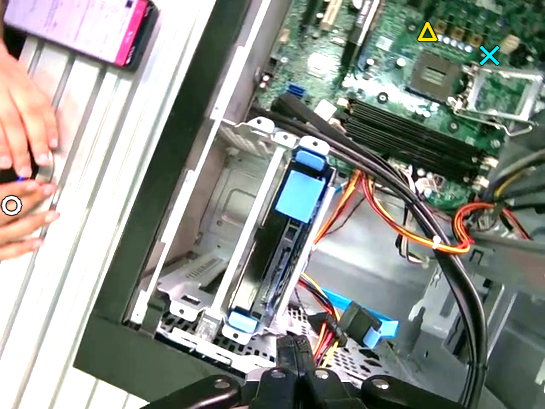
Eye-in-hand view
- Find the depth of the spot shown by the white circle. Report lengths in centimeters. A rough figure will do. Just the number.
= 35
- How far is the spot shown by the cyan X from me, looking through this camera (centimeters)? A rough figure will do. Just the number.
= 32
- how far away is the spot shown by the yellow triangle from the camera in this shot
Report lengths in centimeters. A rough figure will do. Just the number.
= 33
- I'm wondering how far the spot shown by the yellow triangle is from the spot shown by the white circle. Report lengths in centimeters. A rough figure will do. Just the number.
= 46
